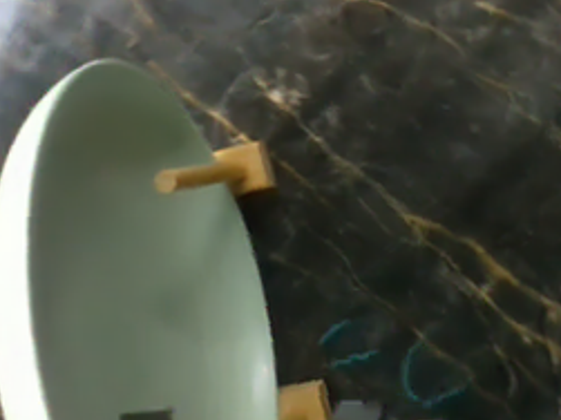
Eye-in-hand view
I want the one farther from the camera, the point at (173, 186) or the point at (490, 161).
The point at (490, 161).
I want the one farther from the camera, the point at (383, 329) or the point at (126, 81).
The point at (383, 329).
In this picture, how far from the camera is the point at (117, 260)?
40.1 cm.
depth from camera for the point at (175, 258)
43.7 cm.
Where along the depth axis is the point at (436, 65), counting from the camera?
44.0 cm.
